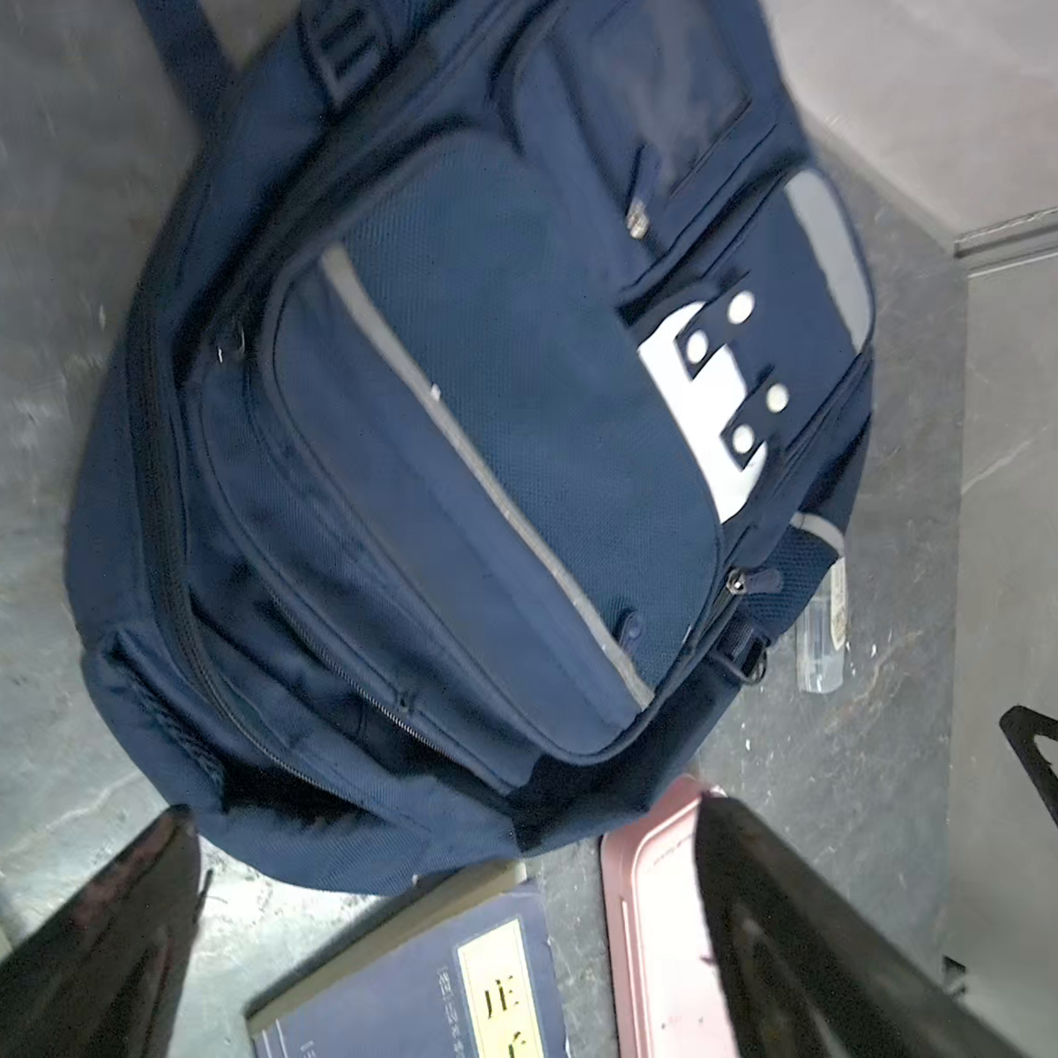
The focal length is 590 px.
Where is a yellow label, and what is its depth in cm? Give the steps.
Location: (494, 957)
Opposite edges: (466, 999), (531, 987)
Size in pixels = √((531 - 466)² + (999 - 987)²) = 66 px
Physical size ≈ 3.2 cm
Depth = focal length × physical size / size in pixels = 590 × 3.2 / 66 = 28.6 cm
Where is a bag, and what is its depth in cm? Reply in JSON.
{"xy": [470, 475], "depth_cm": 22.6}
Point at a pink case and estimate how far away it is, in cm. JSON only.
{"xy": [670, 1004], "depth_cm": 33.4}
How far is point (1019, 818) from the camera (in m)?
0.61
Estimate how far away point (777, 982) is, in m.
0.07
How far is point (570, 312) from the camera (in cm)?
25.9
